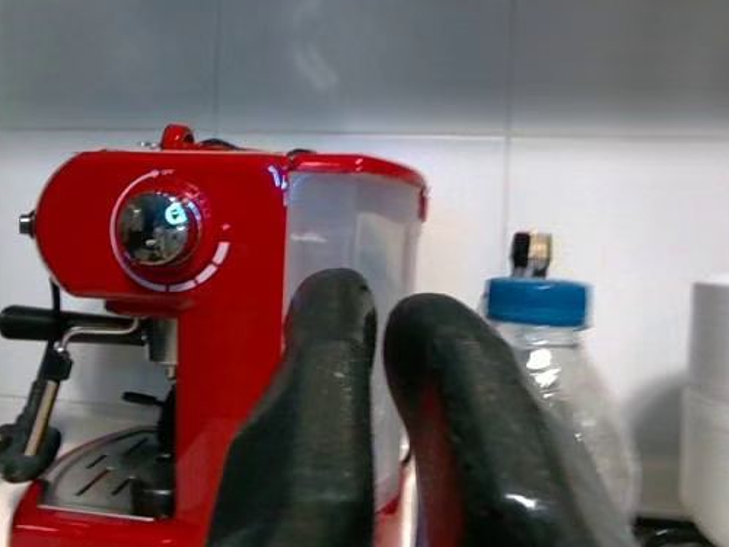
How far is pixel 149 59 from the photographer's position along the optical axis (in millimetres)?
561

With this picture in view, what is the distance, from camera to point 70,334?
38.5 cm

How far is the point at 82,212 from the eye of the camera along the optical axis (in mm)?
344

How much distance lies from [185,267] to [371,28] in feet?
1.065

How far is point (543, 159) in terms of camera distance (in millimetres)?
528

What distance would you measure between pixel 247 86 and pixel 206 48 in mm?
56

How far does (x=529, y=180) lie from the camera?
530 millimetres

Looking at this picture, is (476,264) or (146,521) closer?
(146,521)

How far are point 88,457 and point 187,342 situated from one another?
187 mm

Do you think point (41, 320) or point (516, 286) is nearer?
point (516, 286)

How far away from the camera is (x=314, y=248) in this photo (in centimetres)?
33.6

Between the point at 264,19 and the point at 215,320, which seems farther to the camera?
the point at 264,19

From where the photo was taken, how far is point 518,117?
53.0 centimetres

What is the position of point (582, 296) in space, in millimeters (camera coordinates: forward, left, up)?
(169, -62, -7)

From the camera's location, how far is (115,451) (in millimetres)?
473

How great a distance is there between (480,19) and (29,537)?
53.5cm

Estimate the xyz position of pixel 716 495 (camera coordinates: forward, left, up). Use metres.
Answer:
(0.353, -0.206, -0.130)

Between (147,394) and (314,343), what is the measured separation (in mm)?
520

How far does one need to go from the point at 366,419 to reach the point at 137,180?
313 mm

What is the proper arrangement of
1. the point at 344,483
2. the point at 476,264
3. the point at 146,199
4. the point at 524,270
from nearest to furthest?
1. the point at 344,483
2. the point at 146,199
3. the point at 524,270
4. the point at 476,264

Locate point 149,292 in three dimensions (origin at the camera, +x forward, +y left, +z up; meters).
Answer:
(0.345, 0.130, -0.012)

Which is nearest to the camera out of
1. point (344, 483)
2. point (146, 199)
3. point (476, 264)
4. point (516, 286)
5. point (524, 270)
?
point (344, 483)

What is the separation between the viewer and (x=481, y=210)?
21.01 inches
